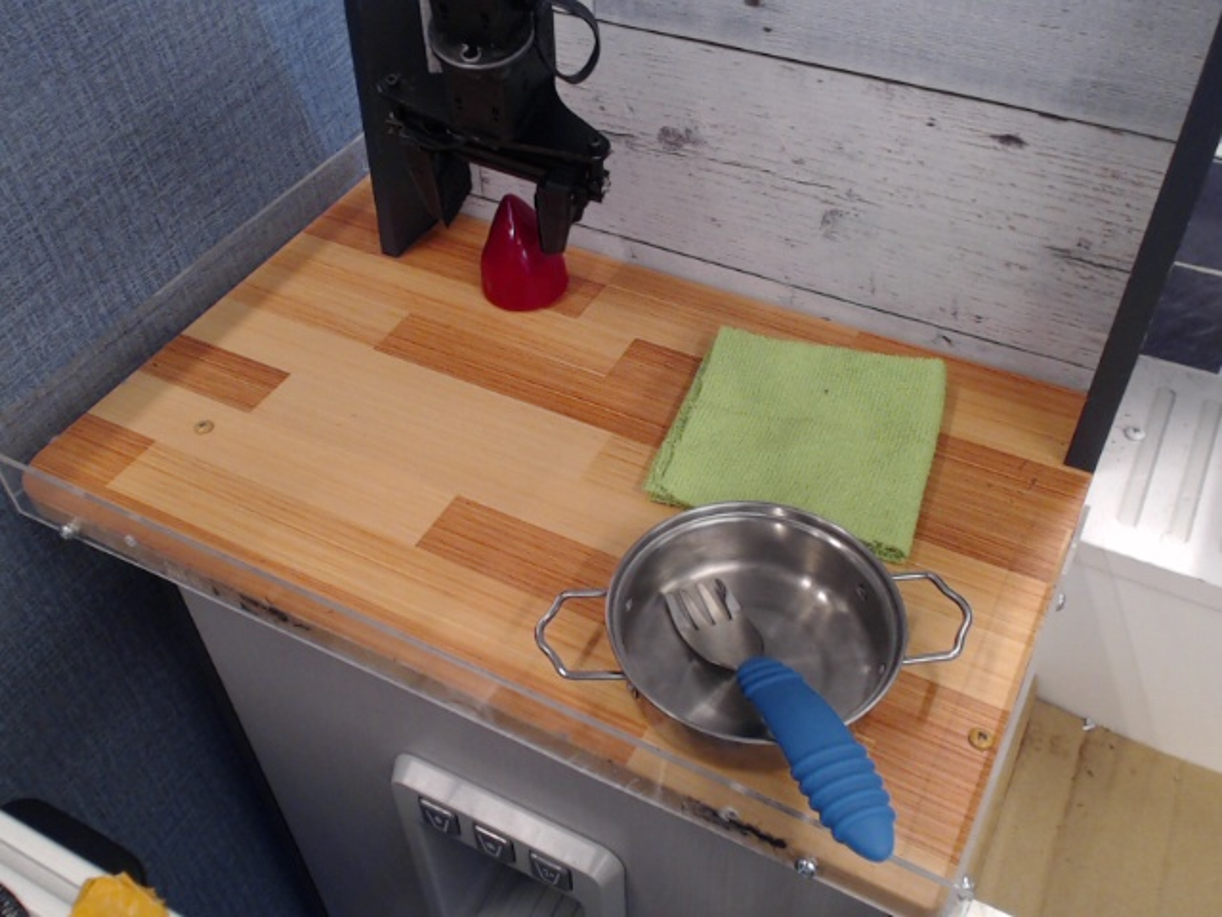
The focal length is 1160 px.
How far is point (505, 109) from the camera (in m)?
0.456
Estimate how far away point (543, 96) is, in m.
0.484
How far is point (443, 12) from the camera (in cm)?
42.2
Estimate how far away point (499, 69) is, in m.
0.433
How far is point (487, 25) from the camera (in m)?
0.421
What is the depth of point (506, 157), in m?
0.493
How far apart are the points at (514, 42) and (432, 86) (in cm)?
6.5
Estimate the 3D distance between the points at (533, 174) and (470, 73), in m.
0.068
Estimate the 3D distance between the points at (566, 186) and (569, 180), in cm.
0.3
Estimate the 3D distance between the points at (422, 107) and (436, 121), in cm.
0.9
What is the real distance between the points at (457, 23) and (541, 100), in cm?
6.5
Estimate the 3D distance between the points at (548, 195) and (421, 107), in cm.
6.4
